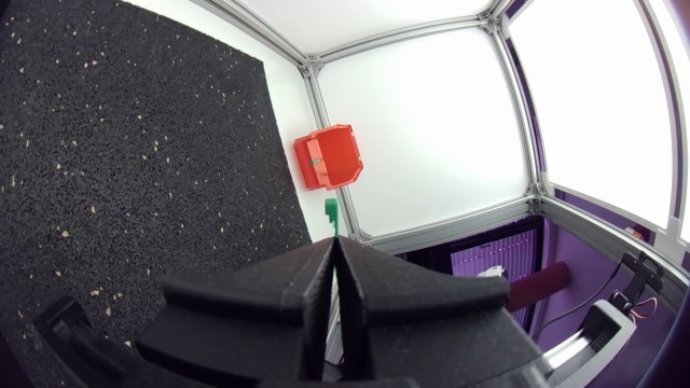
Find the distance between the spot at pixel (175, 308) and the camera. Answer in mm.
~35 millimetres
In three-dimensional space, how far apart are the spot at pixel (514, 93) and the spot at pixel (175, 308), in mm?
~1011 millimetres
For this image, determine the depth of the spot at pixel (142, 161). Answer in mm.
~186 millimetres
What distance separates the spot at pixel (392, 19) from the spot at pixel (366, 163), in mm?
~520 millimetres
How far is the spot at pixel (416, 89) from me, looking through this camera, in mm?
~798 millimetres
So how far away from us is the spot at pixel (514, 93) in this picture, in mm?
~688 millimetres
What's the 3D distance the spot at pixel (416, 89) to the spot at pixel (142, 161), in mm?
~830 millimetres
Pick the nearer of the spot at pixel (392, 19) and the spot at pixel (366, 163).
the spot at pixel (392, 19)
